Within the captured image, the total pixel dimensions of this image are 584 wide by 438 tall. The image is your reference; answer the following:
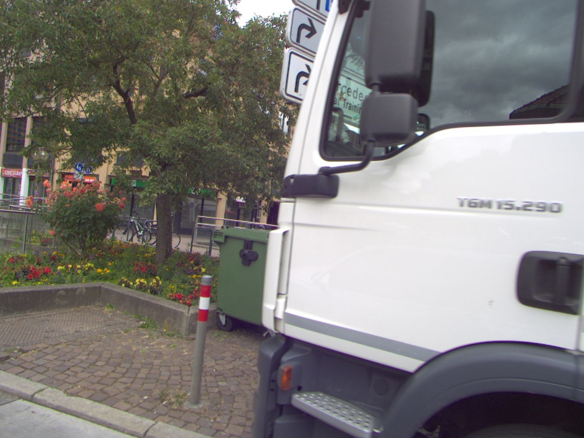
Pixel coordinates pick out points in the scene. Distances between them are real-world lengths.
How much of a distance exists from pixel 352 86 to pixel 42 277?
5.98m

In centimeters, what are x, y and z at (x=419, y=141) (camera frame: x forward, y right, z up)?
(162, 49, 29)

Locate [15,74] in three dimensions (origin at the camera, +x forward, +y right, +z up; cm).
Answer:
(556, -367, 185)

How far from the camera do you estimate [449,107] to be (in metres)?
1.59

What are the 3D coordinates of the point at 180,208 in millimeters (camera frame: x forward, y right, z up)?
(11798, -3166, 288)

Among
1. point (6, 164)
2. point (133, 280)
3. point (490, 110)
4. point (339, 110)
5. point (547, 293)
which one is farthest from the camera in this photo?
point (6, 164)

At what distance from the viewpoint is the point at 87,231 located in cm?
790

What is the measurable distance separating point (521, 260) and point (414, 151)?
1.73ft

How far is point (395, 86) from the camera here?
5.21 ft

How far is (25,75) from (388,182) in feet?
17.9

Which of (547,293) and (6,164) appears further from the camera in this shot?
(6,164)

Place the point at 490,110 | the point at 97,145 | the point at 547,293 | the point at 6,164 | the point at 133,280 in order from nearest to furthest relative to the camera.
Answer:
the point at 547,293 < the point at 490,110 < the point at 97,145 < the point at 133,280 < the point at 6,164

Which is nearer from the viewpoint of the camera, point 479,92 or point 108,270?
point 479,92

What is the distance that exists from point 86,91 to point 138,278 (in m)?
2.72

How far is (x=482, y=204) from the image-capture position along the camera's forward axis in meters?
1.56

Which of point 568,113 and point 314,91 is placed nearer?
point 568,113

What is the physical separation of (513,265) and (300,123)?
1.07m

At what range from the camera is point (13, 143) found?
29.7 metres

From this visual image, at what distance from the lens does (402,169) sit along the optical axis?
157 centimetres

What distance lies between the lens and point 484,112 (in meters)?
1.50

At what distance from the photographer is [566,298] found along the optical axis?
4.26ft

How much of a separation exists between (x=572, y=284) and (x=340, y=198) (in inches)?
32.1

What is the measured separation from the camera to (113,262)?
7891mm
